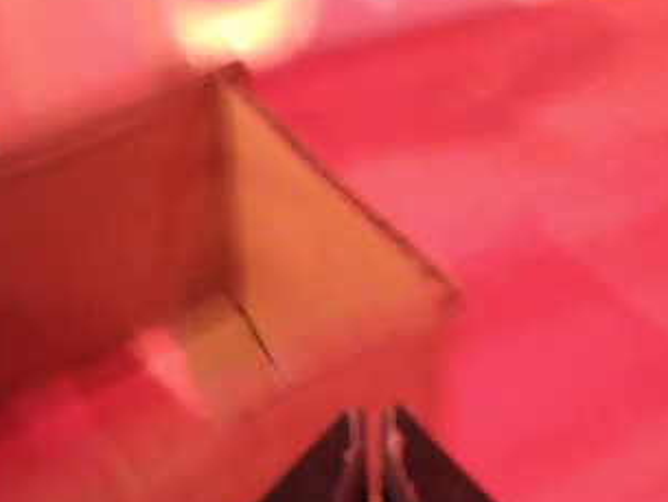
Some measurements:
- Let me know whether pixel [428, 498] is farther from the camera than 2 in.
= yes
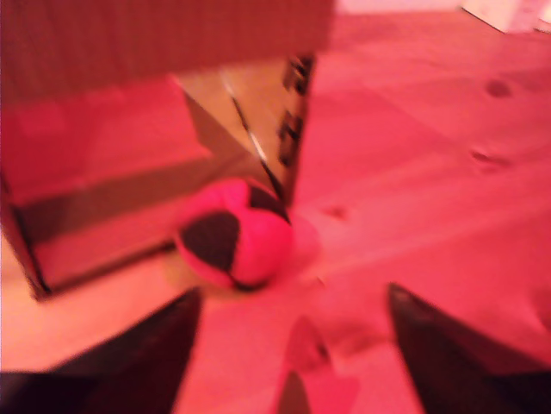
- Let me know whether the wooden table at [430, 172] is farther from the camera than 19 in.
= no
